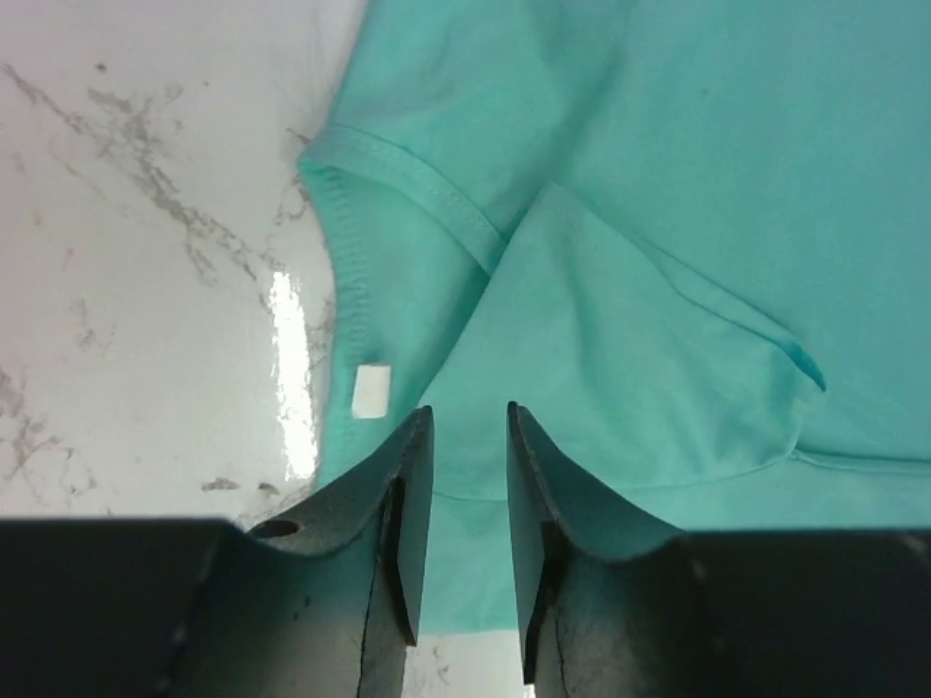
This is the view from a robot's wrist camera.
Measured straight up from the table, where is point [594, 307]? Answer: approx. 0.0 cm
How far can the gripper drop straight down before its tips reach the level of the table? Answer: approx. 9.8 cm
